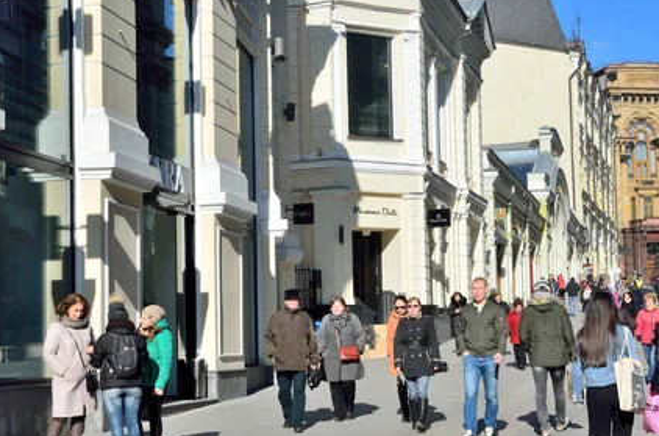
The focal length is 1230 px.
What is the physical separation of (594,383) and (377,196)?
856 inches

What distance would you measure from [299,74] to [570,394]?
46.0 ft

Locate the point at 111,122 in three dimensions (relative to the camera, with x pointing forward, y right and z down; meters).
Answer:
(13.94, -2.45, -1.07)

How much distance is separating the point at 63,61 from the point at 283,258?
9499 mm

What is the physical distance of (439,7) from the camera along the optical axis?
33.8m

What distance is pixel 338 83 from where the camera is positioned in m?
29.9

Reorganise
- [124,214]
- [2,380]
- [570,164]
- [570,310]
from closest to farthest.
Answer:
[2,380] → [124,214] → [570,310] → [570,164]

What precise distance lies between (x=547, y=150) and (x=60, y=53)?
4782cm

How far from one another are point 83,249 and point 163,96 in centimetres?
381

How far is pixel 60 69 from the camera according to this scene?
13.7m

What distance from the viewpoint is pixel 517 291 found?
164 ft

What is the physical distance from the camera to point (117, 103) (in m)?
14.4

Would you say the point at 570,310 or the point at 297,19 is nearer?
the point at 297,19

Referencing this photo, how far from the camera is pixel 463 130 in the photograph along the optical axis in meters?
36.7

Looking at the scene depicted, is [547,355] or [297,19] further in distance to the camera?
[297,19]

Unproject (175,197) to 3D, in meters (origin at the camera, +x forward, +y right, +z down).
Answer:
(16.61, -2.06, -0.27)

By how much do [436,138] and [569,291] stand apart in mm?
14284

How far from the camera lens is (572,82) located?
65195 mm

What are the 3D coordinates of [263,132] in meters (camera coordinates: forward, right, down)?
(21.18, -1.14, -1.47)

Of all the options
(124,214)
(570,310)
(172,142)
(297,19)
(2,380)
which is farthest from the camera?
(570,310)

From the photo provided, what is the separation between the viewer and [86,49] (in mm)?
13909

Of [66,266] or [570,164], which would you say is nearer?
[66,266]

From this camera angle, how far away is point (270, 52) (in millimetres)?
22126
